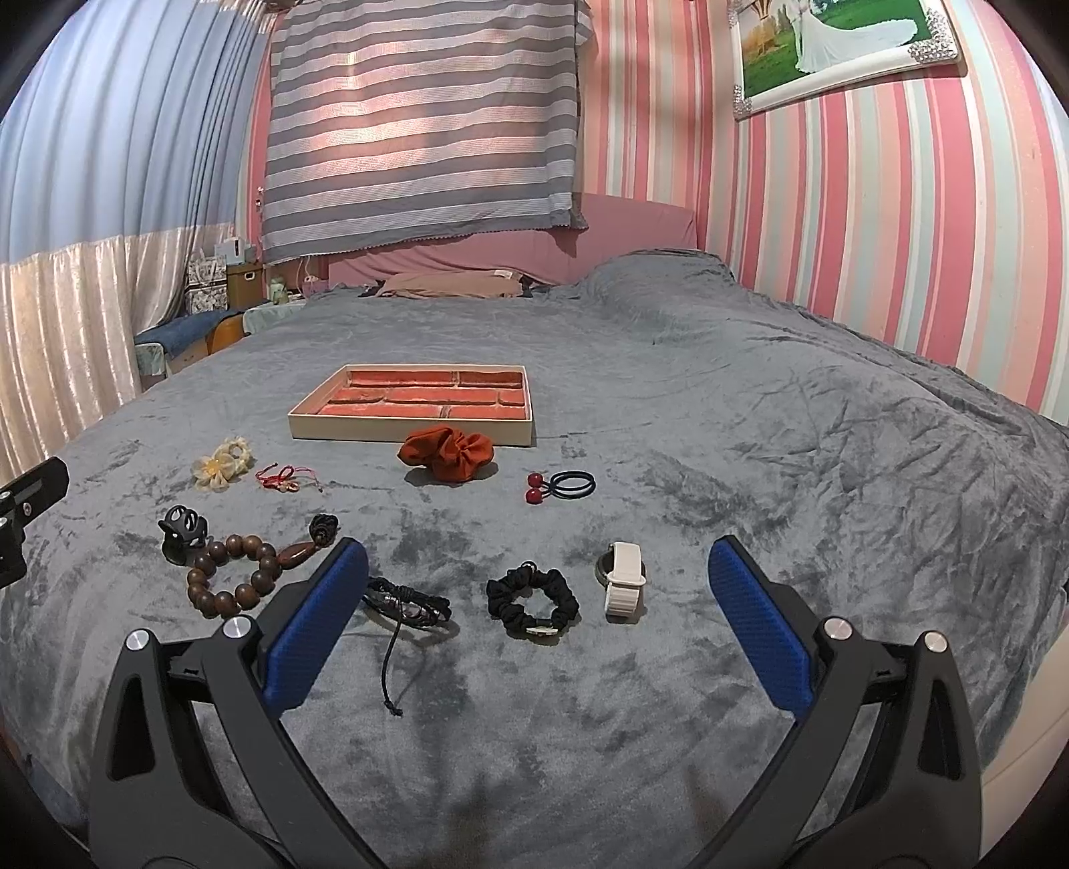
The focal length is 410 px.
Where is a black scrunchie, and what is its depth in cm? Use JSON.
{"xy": [499, 589], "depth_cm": 28.5}
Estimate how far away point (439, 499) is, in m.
0.400
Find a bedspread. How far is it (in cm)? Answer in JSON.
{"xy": [881, 484], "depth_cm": 35.5}
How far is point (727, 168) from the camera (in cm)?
163.3
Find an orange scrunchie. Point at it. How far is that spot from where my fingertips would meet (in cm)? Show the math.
Where the fingertips would meet: at (537, 539), depth ≈ 12.9 cm
Orange scrunchie: at (454, 454), depth ≈ 42.0 cm
Forward = object depth - fingertip depth = 42.0 - 12.9 = 29.1 cm
Right of the fingertips ≈ -8.3 cm
Down from the fingertips ≈ -0.7 cm
Distance = √(forward² + right² + down²) = √(29.1² + (-8.3)² + (-0.7)²) = 30.3 cm
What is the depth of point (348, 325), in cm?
116.8
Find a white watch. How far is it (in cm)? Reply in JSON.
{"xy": [621, 571], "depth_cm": 28.7}
